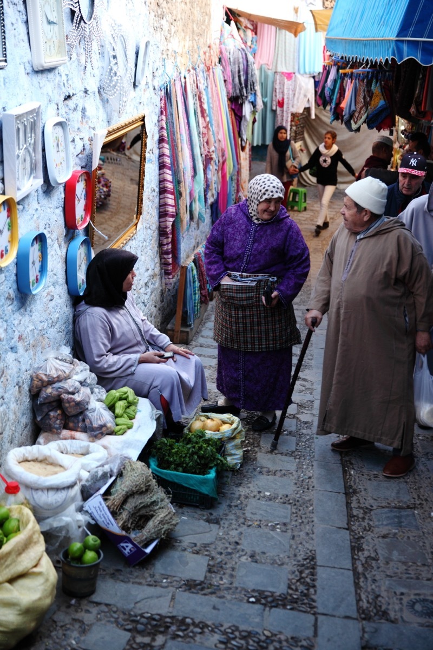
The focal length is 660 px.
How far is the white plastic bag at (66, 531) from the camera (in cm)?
345.1
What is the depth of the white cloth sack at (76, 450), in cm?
379.9
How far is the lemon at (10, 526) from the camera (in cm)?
299.8
